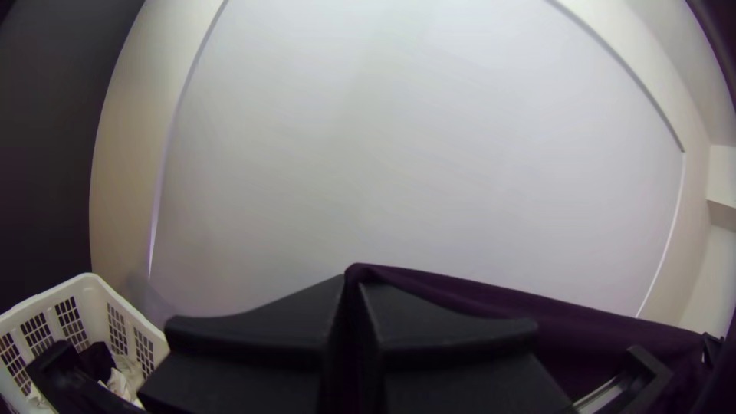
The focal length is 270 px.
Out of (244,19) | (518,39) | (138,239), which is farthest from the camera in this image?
(138,239)

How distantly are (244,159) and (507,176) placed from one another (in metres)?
0.657

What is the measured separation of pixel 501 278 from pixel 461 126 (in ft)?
1.297

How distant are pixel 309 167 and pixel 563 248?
0.720m

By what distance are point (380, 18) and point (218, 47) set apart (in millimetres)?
475

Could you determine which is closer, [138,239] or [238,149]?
[238,149]

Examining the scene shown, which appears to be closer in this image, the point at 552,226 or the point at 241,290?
the point at 552,226

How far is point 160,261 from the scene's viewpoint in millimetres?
737

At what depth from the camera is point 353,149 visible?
0.595m

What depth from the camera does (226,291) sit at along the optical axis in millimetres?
701

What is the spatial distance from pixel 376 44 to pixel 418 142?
266 millimetres

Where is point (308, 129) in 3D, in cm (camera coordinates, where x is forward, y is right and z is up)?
(60.3, -9.7, 19.5)

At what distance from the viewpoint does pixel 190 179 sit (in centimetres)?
67.2

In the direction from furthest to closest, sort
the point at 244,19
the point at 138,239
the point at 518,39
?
the point at 138,239, the point at 244,19, the point at 518,39

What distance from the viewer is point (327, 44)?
56.4cm

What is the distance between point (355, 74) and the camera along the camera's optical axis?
1.862ft

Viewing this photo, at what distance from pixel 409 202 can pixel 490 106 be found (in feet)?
1.010

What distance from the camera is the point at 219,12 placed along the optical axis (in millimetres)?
584

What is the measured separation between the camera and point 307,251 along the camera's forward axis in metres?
0.646

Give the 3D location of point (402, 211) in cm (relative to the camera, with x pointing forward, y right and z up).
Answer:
(59.9, 12.1, 0.0)

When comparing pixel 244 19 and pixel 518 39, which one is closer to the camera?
pixel 518 39

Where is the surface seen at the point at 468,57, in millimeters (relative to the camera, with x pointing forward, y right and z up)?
(518, 289, 378)

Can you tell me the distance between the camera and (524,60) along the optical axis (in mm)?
491
